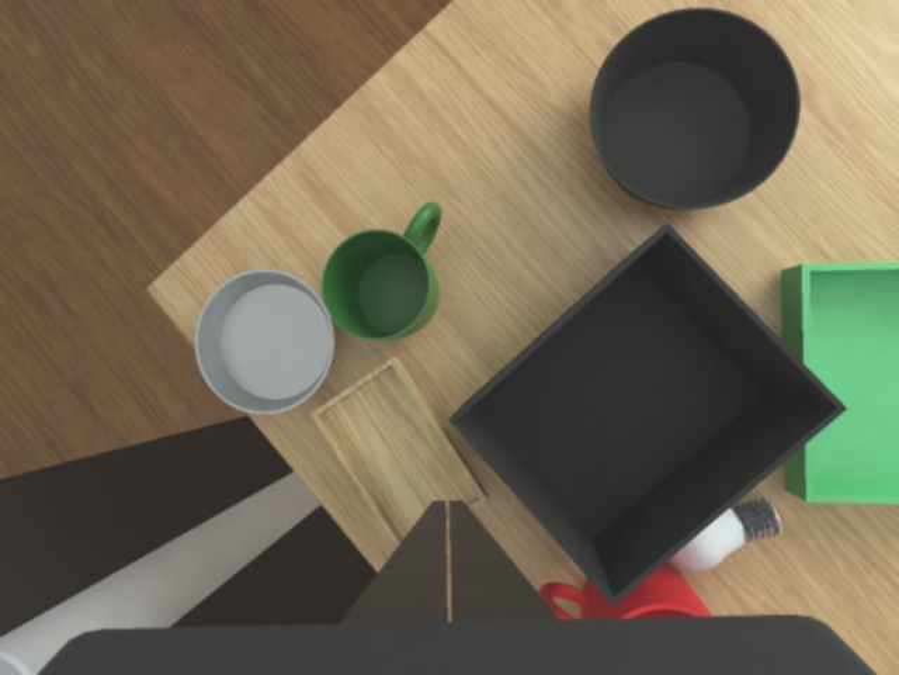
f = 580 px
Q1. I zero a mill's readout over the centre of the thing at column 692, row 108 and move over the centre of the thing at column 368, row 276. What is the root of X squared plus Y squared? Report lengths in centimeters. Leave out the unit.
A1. 23.4

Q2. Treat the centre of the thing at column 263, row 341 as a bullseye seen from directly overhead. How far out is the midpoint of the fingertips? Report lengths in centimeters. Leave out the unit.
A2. 17.6

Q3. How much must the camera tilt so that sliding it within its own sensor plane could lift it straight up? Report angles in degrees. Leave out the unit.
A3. 83

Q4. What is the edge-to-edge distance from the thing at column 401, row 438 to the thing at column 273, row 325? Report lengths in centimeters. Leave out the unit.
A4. 1.1

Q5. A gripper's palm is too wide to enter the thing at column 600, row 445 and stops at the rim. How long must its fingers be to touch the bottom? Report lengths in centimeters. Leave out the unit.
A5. 9.8

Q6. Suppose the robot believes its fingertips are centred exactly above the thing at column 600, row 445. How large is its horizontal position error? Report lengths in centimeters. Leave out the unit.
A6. 8.8

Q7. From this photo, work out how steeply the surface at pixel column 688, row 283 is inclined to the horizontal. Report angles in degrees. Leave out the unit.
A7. 90

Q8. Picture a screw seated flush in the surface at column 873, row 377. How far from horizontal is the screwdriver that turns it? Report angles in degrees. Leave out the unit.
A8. 90

